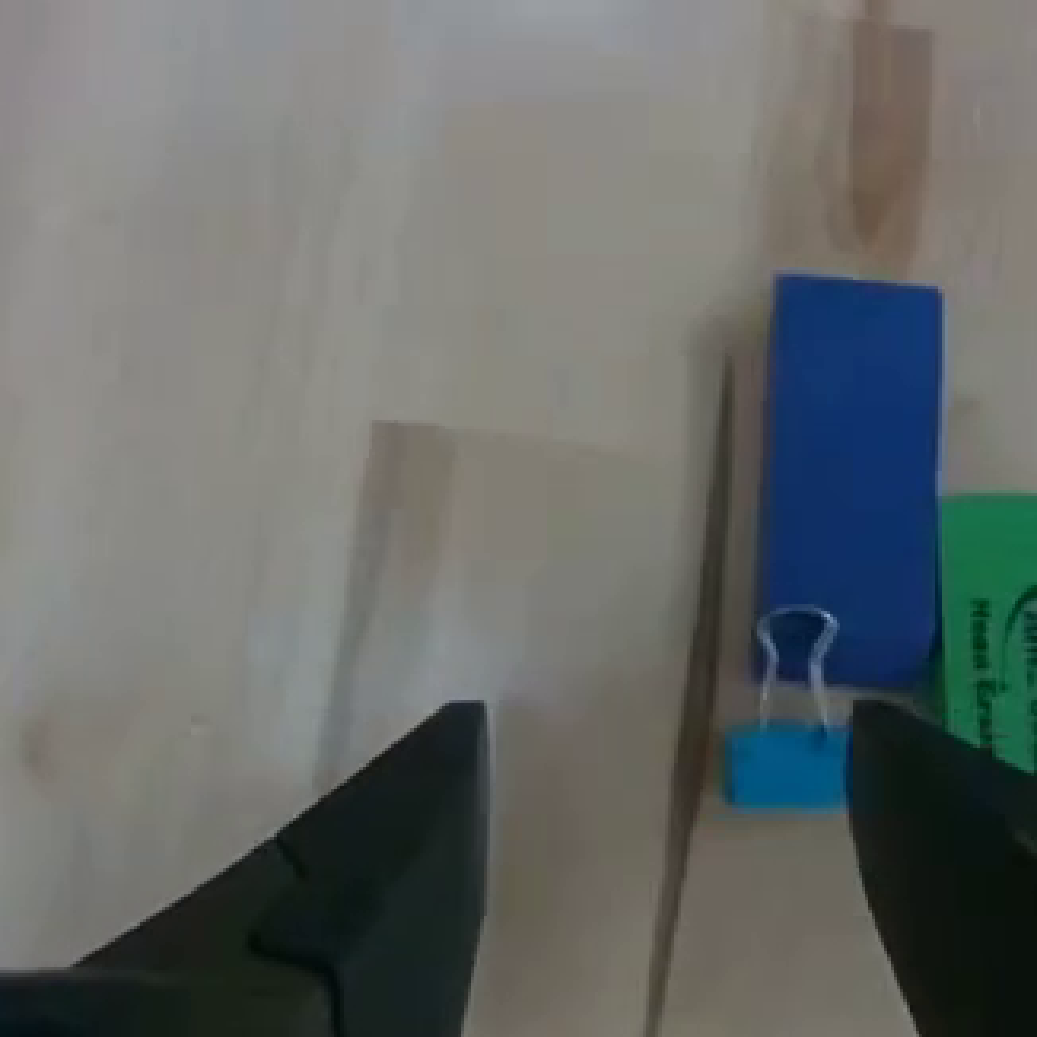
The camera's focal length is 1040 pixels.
If the small green eraser located at (1019, 698) is tapped gently on its left side as the camera sees it, so it shifts a bit, are the blue eraser located at (857, 345) and the small green eraser located at (1019, 698) closer together or further apart afterwards?
Further apart.
To push the blue eraser located at (857, 345) off the nearer of the photo's left and right edges, which side of it do I poke, right or left?
Left.
Which side of the frame, left or right, is free of the small green eraser located at (1019, 698)?
Left.
